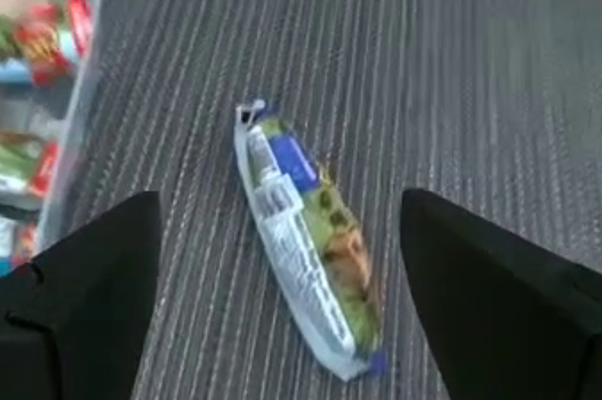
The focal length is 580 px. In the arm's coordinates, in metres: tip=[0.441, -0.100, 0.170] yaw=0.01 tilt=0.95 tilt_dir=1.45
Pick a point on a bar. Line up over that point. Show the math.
Bar: pixel (308, 236)
Going straight down, the gripper lands at: (186, 379)
Gap right in the picture ≈ 0.051 m
Gap up in the picture ≈ 0.058 m
Picture right, in the arm's axes = (cos(yaw), sin(yaw)) = (cos(0.01), sin(0.01)) = (1.000, 0.010)
Picture up, in the arm's axes = (-sin(yaw), cos(yaw)) = (-0.010, 1.000)
Move = gap right × picture right + gap up × picture up = 0.051 × (1.000, 0.010) + 0.058 × (-0.010, 1.000) = (0.050, 0.059) m
Target = tip + move = (0.441, -0.100) + (0.050, 0.059) = (0.491, -0.041) m
Distance to move = √(0.050² + 0.059²) = 0.077 m
Lined up already (within 0.02 m)? 0.077 ≥ 0.02, so no
